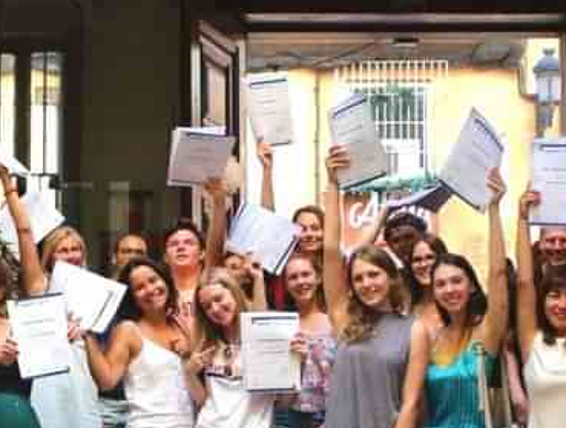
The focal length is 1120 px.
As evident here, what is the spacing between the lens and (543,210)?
4549 mm

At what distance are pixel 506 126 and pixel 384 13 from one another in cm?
1060

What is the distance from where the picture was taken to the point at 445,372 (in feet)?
14.2

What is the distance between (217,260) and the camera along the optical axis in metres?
5.48

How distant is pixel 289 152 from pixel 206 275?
1569 centimetres

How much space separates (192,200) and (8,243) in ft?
12.7

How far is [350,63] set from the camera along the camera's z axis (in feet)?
64.3

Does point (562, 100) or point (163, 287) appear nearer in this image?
point (163, 287)

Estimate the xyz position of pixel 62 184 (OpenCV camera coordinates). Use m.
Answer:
(-1.86, -0.24, 9.50)

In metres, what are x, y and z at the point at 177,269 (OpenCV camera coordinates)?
(-0.49, 0.26, 5.24)

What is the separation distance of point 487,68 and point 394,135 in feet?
6.76

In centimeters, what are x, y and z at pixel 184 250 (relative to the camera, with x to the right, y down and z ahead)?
(-46, 17, 522)

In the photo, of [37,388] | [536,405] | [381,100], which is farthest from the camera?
[381,100]

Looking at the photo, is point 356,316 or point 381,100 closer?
point 356,316

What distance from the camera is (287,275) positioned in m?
5.05

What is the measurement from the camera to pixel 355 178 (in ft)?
16.1

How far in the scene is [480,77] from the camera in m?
19.8

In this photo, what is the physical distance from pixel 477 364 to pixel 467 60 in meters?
15.6

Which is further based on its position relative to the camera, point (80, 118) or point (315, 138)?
point (315, 138)

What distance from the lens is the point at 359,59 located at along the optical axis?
19.2 m

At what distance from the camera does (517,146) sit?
19.0 meters

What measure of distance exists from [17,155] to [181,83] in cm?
146

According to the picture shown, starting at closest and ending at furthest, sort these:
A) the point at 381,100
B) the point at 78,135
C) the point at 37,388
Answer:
1. the point at 37,388
2. the point at 78,135
3. the point at 381,100
